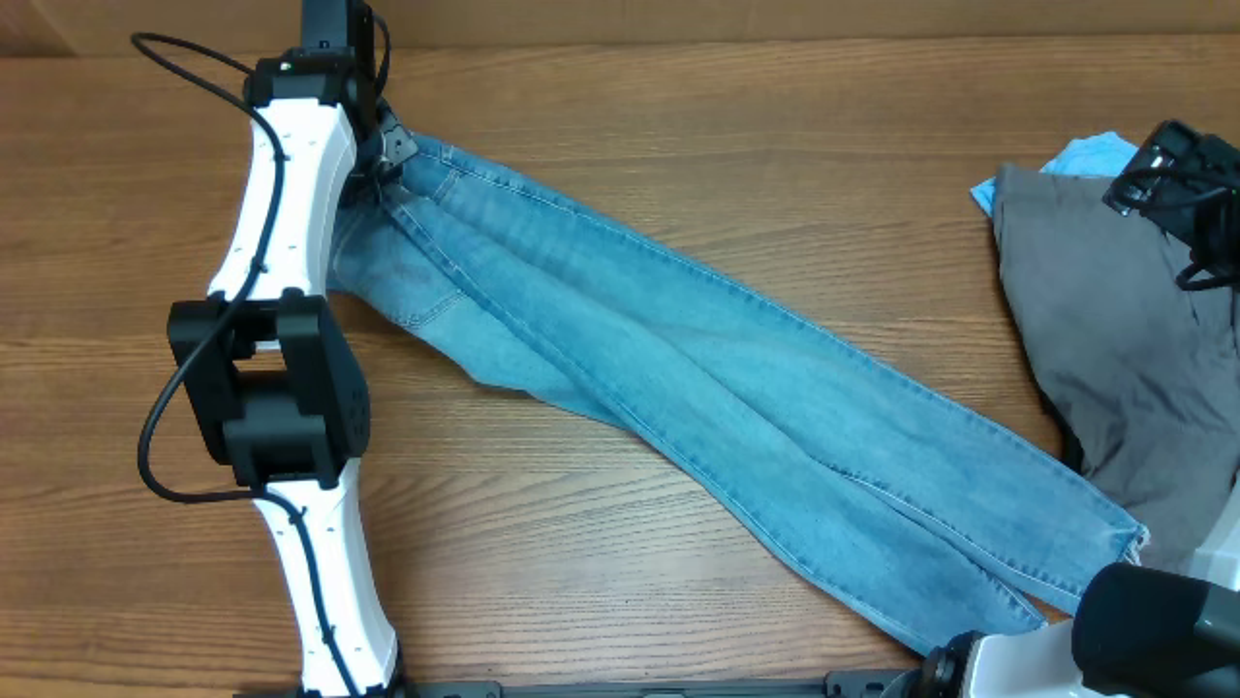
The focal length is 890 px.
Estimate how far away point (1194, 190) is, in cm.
58.8
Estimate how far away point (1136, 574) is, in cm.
46.2
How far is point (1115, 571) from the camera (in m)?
0.486
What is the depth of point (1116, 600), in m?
0.472
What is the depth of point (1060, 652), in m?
0.557
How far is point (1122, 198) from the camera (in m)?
0.619
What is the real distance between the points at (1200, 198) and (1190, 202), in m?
0.006
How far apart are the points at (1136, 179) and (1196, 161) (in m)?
0.036
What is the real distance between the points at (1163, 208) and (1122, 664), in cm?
31.3
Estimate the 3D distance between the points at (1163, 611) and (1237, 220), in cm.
26.2
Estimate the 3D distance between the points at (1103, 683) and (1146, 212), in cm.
31.0
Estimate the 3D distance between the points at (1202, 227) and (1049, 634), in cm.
28.6
